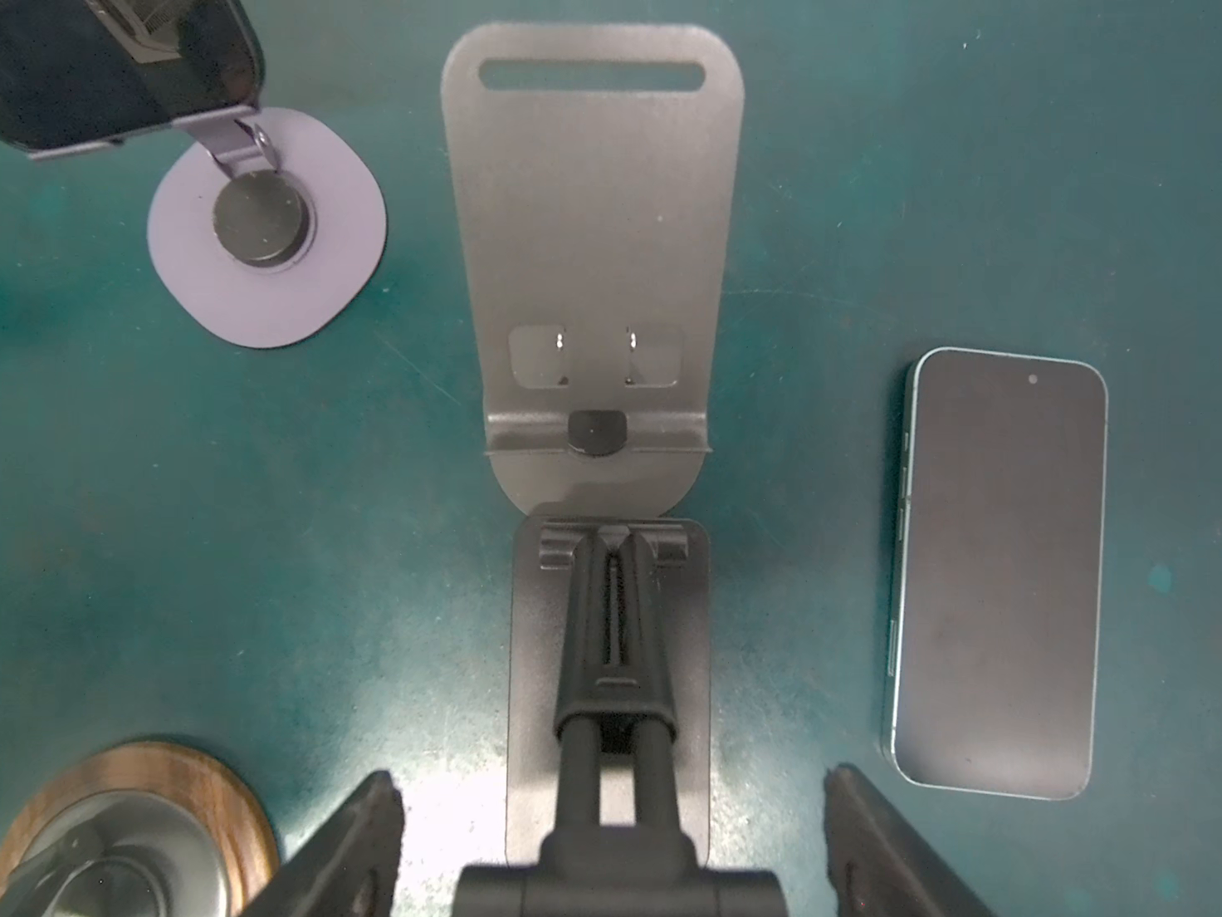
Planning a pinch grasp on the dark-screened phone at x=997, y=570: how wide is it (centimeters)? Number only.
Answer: 7.7
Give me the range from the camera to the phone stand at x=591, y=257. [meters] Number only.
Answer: 0.127
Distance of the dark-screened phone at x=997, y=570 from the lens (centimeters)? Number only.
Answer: 20.6
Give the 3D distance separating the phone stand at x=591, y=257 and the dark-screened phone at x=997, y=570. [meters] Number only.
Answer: 0.186
